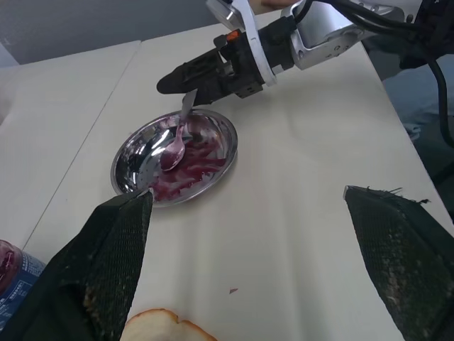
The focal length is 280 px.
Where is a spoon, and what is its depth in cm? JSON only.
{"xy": [174, 147], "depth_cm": 32.1}
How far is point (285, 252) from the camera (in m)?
0.221
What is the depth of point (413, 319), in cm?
6.7
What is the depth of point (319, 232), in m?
0.225
